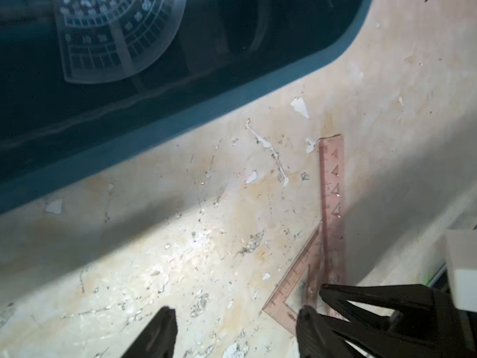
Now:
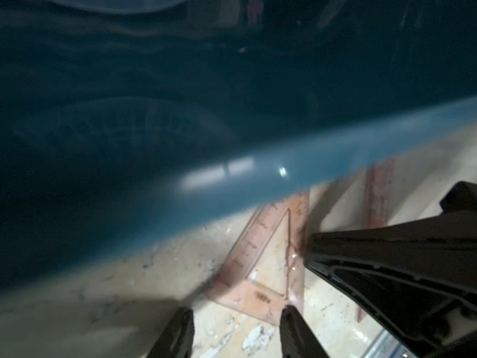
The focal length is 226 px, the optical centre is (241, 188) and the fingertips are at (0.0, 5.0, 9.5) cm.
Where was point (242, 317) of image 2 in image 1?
[222, 334]
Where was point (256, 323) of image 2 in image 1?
[233, 340]
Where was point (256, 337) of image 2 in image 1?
[233, 352]
